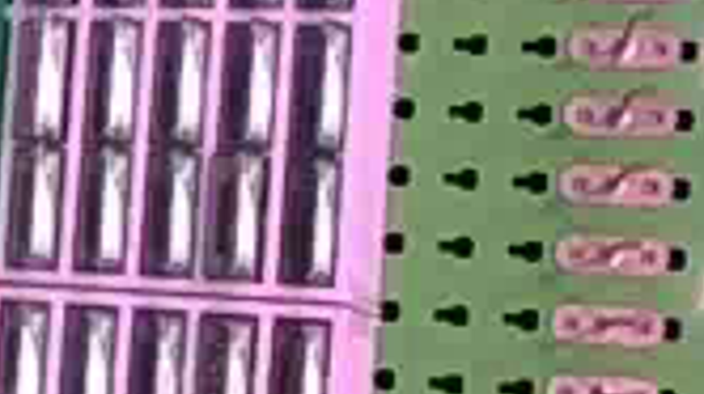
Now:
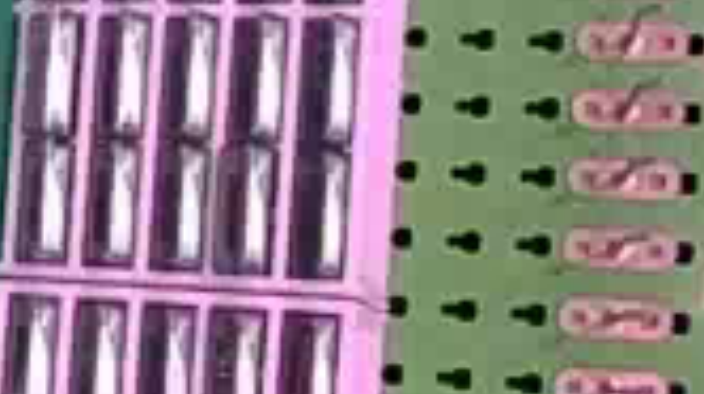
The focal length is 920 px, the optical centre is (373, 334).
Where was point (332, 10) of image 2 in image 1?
[324, 15]
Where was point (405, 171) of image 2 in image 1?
[397, 176]
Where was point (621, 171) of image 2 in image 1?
[613, 177]
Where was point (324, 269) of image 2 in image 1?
[315, 274]
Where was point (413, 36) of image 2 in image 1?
[405, 40]
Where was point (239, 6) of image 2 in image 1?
[231, 11]
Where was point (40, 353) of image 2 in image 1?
[30, 359]
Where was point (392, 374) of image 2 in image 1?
[384, 380]
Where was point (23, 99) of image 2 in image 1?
[14, 104]
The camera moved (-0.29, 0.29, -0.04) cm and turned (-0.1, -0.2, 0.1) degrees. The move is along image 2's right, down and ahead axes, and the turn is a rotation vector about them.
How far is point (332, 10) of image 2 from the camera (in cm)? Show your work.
Match in image 1: (324, 15)
Lens distortion: small
With the camera's turn undone = (324, 15) rotated by (0.1, 0.2, -0.1) degrees = (327, 13)
Parallax in x = 327 - 332 = -5 px, too small to triangulate
Depth by eye ≈ 52.4 cm
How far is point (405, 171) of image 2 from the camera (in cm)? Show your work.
Match in image 1: (397, 176)
Lens distortion: small
With the camera's turn undone = (397, 176) rotated by (0.1, 0.2, -0.1) degrees = (400, 174)
Parallax in x = 400 - 405 = -5 px, too small to triangulate
Depth by eye ≈ 67.7 cm
